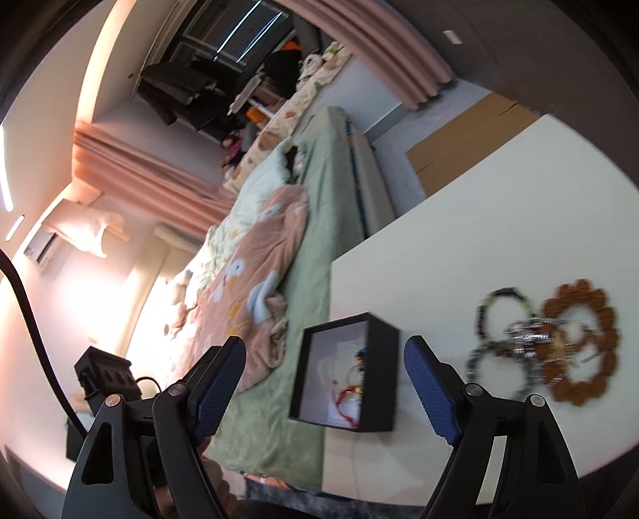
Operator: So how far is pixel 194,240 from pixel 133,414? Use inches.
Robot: 103.3 in.
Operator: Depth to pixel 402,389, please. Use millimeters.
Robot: 223 mm.
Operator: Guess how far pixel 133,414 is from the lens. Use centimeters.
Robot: 5.7 cm.
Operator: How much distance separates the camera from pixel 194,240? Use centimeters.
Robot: 231.2 cm.
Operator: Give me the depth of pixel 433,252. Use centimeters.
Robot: 27.0 cm.
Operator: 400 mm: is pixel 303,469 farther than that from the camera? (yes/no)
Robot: No.
